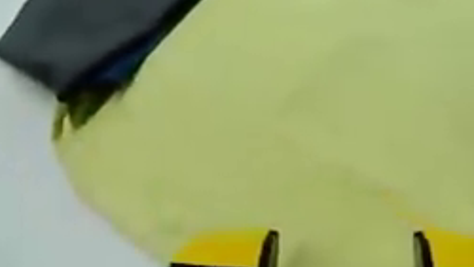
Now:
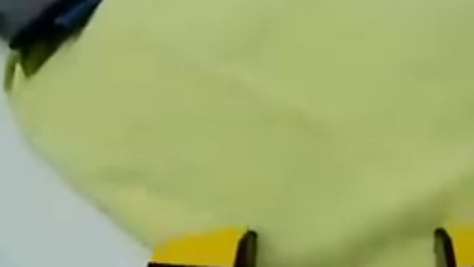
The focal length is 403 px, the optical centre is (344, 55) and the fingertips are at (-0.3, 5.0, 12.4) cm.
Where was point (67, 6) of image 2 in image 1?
[114, 60]
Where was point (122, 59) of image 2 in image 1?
[173, 116]
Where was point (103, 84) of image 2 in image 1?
[155, 140]
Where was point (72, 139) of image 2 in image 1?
[125, 193]
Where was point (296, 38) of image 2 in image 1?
[344, 97]
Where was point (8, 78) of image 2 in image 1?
[56, 130]
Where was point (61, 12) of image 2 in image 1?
[108, 66]
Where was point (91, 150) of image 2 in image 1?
[141, 203]
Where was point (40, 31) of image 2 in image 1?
[88, 84]
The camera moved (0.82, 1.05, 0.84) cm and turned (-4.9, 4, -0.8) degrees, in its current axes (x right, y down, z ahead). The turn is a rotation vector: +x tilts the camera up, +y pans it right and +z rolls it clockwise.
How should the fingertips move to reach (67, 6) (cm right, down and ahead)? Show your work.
In image 1: (114, 60)
Lens distortion: too large to triangulate
Depth: about 17.5 cm
Right of the camera: about -14.6 cm
Down from the camera: about -2.6 cm
From the fingertips = (right, down, depth) - fingertips = (-14.6, -2.6, 17.5) - (-0.3, 5.0, 12.4) = (-14.3, -7.6, 5.1) cm
Would the fingertips close on that exact spot? no
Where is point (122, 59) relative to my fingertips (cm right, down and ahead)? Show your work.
In image 1: (173, 116)
Lens distortion: too large to triangulate
Depth: about 16.6 cm
Right of the camera: about -10.3 cm
Down from the camera: about 0.2 cm
From the fingertips = (right, down, depth) - fingertips = (-10.3, 0.2, 16.6) - (-0.3, 5.0, 12.4) = (-10.0, -4.8, 4.2) cm
Would the fingertips close on that exact spot? no
